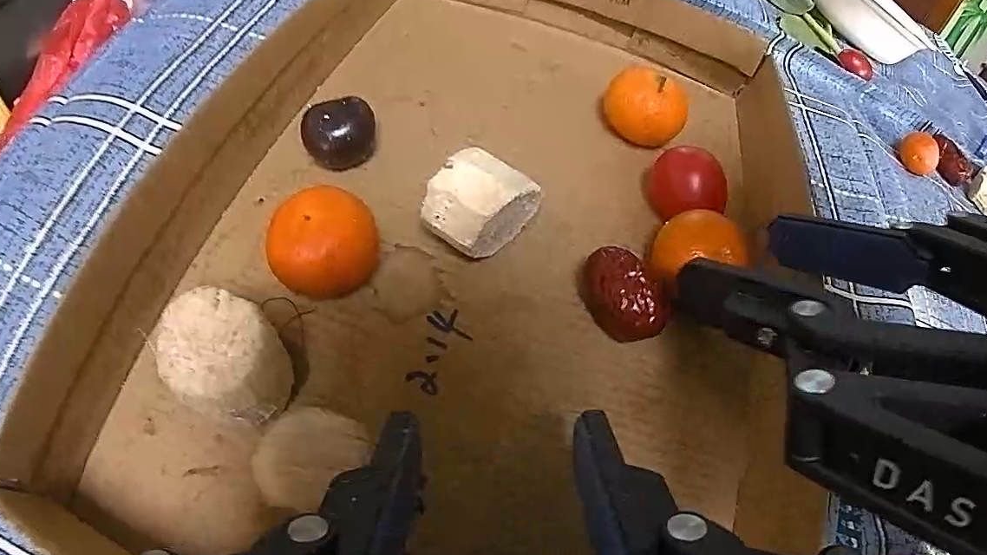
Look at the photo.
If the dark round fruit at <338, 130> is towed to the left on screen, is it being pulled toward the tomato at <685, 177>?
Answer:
no
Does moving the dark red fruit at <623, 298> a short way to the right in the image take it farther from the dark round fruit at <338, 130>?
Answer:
yes
